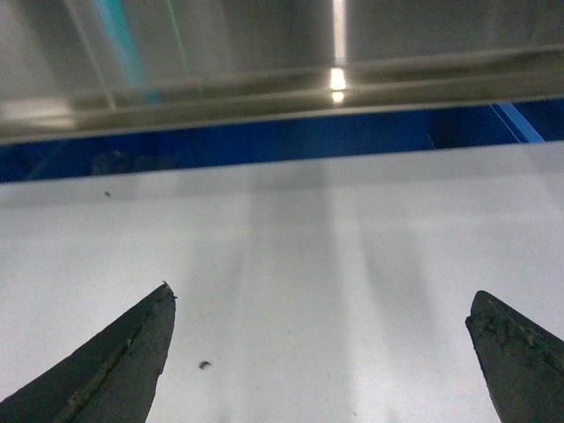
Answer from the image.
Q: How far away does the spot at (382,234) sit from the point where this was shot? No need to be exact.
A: 28 cm
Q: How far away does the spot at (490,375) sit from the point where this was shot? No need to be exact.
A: 9 cm
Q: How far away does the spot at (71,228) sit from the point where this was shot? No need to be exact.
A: 32 cm
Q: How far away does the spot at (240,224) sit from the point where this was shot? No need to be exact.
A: 30 cm
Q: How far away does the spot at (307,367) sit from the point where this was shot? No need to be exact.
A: 22 cm
